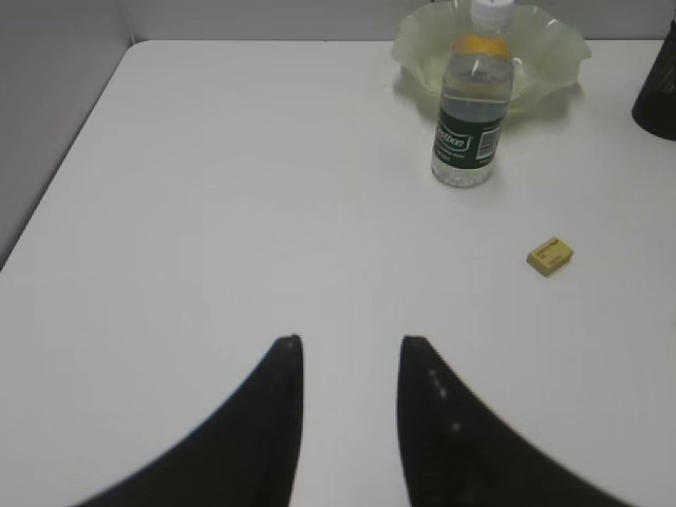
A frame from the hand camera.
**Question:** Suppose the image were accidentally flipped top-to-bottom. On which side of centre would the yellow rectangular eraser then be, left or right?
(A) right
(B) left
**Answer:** (A) right

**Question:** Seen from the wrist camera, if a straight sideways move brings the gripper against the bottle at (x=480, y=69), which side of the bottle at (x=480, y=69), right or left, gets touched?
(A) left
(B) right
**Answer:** (A) left

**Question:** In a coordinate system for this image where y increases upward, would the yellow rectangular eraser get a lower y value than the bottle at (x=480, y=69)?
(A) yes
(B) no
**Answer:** (A) yes

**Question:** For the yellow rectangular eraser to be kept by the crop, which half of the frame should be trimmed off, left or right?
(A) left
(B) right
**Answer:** (A) left

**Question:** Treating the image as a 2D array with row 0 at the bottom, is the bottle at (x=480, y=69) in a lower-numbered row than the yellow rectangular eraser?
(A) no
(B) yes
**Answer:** (A) no

